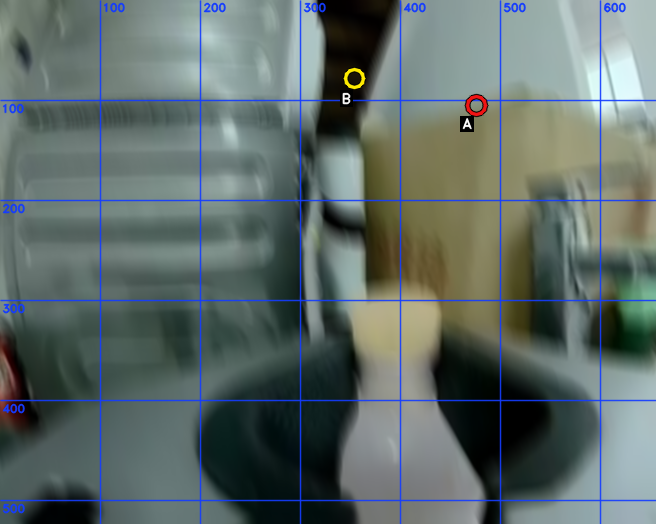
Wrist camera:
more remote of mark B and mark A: mark B
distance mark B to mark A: 1696 millimeters
